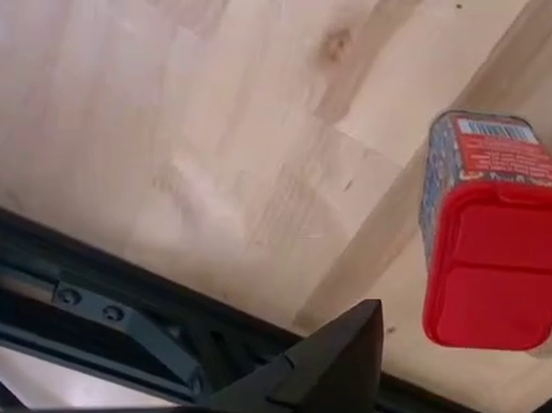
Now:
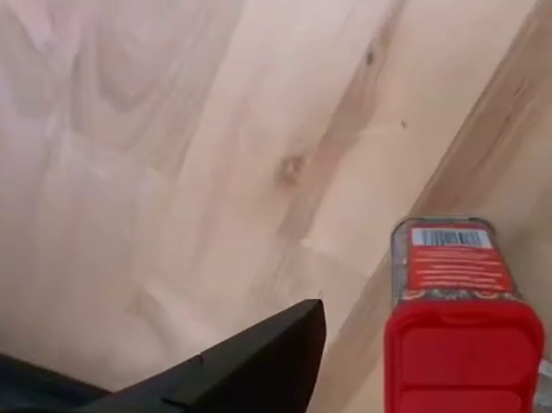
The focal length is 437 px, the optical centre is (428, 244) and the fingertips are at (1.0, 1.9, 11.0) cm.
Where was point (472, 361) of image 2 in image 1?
[523, 242]
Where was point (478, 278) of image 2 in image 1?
[531, 167]
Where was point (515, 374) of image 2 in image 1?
out of view
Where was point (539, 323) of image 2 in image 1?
out of view
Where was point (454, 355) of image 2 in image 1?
[507, 234]
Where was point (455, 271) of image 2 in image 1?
[508, 159]
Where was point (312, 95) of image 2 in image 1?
out of view
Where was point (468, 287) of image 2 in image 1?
[523, 173]
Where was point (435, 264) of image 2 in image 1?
[488, 151]
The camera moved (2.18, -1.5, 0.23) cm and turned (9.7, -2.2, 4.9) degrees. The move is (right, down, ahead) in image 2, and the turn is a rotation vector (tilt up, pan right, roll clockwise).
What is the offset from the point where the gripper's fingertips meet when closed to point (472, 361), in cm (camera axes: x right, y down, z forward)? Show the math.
In image 1: (523, 242)
Lens distortion: small
Corrected for the turn = (523, 242) rotated by (-9.7, 2.2, -4.9) degrees = (545, 308)
Shift in x = 545 - 472 = 73 px
Pixels from centre = 545 - 428 = 117 px
Depth = (focal length · move right - pixels from centre · move ahead) / shift = (437 · 2.18 - 117 · 0.23) / 73 = (952.66 - 26.91) / 73 = 925.75 / 73 = 12.7 cm
Right of the camera = (x - centre x) · depth / focal length = (472 - 428) · 12.7 / 437 = 1.3 cm
Down from the camera = (y - centre y) · depth / focal length = (361 - 244) · 12.7 / 437 = 3.4 cm
From the fingertips = (right, down, depth) - fingertips = (1.3, 3.4, 12.7) - (1.0, 1.9, 11.0) = (0.3, 1.5, 1.7) cm
Would closing now pinch that exact spot? no
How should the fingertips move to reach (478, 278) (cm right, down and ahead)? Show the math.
In image 1: (531, 167)
Lens distortion: small
Corrected for the turn = (531, 167) rotated by (-9.7, 2.2, -4.9) degrees = (543, 232)
Shift in x = 543 - 478 = 65 px
Pixels from centre = 543 - 428 = 115 px
Depth = (focal length · move right - pixels from centre · move ahead) / shift = (437 · 2.18 - 115 · 0.23) / 65 = (952.66 - 26.45) / 65 = 926.21 / 65 = 14.2 cm
Right of the camera = (x - centre x) · depth / focal length = (478 - 428) · 14.2 / 437 = 1.6 cm
Down from the camera = (y - centre y) · depth / focal length = (278 - 244) · 14.2 / 437 = 1.1 cm
From the fingertips = (right, down, depth) - fingertips = (1.6, 1.1, 14.2) - (1.0, 1.9, 11.0) = (0.6, -0.8, 3.2) cm
Would closing now pinch that exact spot? no
